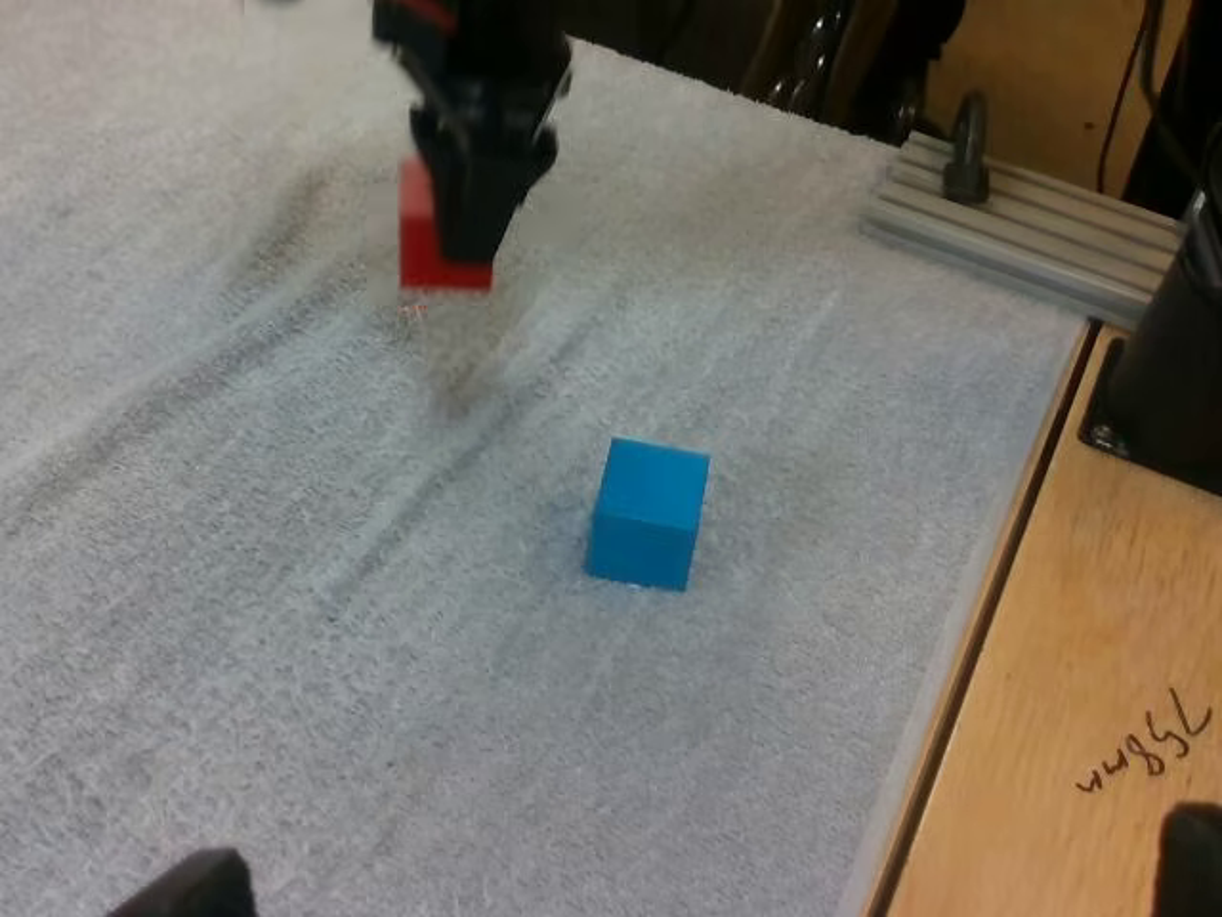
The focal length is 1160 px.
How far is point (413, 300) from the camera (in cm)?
58.5
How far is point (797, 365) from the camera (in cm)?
56.6
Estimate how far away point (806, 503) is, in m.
0.508
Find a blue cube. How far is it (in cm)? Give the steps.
Position in the image: (652, 495)
Opposite edges: (634, 584), (660, 445)
Span in the image = √((660 - 634)² + (584 - 445)²) = 141 px
Actual span ≈ 5.7 cm
Distance from the camera = focal length × actual span / span in the image = 1160 × 5.7 / 141 = 46.9 cm
